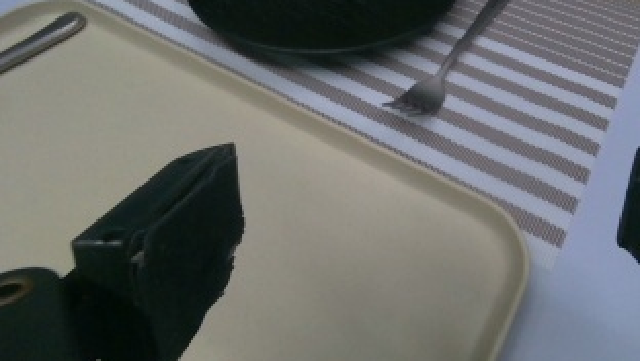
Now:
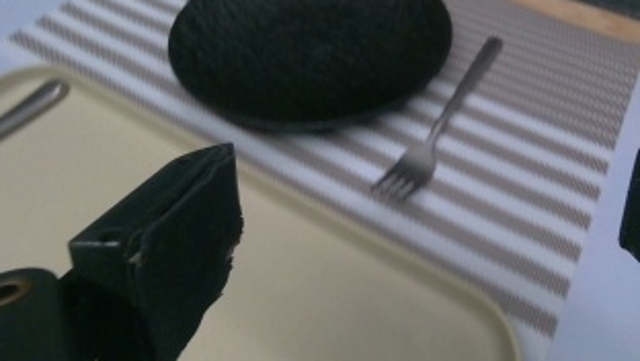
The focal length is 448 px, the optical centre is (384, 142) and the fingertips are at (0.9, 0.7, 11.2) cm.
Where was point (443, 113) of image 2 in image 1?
[452, 52]
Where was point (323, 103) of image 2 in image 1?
[334, 39]
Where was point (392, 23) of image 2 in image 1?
out of view
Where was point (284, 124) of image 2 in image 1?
[296, 57]
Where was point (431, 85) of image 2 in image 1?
[441, 27]
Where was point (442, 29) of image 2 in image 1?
out of view
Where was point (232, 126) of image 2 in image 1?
[246, 57]
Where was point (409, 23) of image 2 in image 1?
out of view
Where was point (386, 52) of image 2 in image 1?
out of view
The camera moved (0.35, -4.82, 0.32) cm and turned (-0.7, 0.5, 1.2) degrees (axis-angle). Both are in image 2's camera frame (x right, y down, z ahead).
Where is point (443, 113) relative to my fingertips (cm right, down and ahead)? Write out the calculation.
In image 1: (452, 52)
Lens distortion: small
Without the rotation = (452, 52) rotated by (0.7, -0.5, -1.2) degrees = (446, 45)
Shift in y = 45 - 113 = -68 px
Pixels from centre = 45 - 142 = -97 px
Depth = (focal length * move down - pixels from centre * move ahead) / shift = (448 * (-4.82) - (-97) * 0.32) / (-68) = (-2159.36 - (-31.04)) / (-68) = -2128.32 / (-68) = 31.3 cm
Right of the camera = (x - centre x) * depth / focal length = (443 - 384) * 31.3 / 448 = 4.1 cm
Down from the camera = (y - centre y) * depth / focal length = (113 - 142) * 31.3 / 448 = -2.0 cm
Offset = (right, down, depth) - fingertips = (4.1, -2.0, 31.3) - (0.9, 0.7, 11.2) = (3.2, -2.7, 20.1) cm
Between the fingers? no
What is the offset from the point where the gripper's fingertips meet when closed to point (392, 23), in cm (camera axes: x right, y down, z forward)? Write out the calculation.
In image 1: out of view, so can't triangulate
Depth by eye: about 35.4 cm
Right of the camera = (x - centre x) * depth / focal length = (392 - 384) * 35.4 / 448 = 0.6 cm
Down from the camera = (y - centre y) * depth / focal length = (23 - 142) * 35.4 / 448 = -9.4 cm
Offset = (right, down, depth) - fingertips = (0.6, -9.4, 35.4) - (0.9, 0.7, 11.2) = (-0.3, -10.1, 24.2) cm
Between the fingers? no
